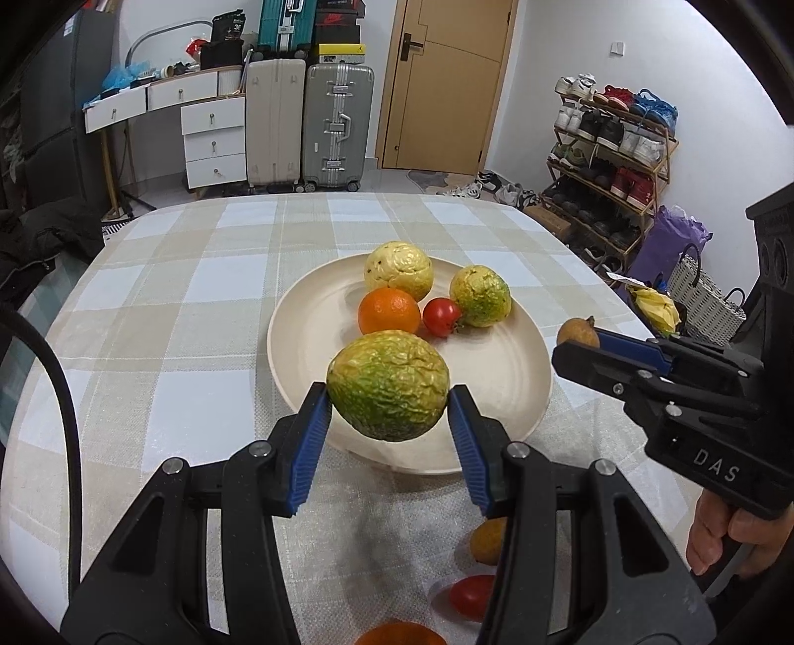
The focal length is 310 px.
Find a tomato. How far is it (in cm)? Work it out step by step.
Pixel: (442, 318)
Opposite edges: (429, 333), (451, 300)
Size in the image = sqrt((451 - 429)**2 + (333 - 300)**2) = 40 px
True size ~ 2.9 cm
Depth = focal length * true size / size in the image = 310 * 2.9 / 40 = 22.5 cm
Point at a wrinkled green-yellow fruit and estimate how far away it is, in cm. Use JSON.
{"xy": [388, 385], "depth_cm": 10.2}
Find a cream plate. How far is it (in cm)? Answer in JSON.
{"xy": [501, 367], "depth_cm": 21.6}
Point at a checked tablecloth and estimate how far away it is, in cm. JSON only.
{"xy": [174, 323], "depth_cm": 20.4}
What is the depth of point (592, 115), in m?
0.991
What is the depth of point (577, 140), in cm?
129.4
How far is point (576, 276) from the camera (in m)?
0.360
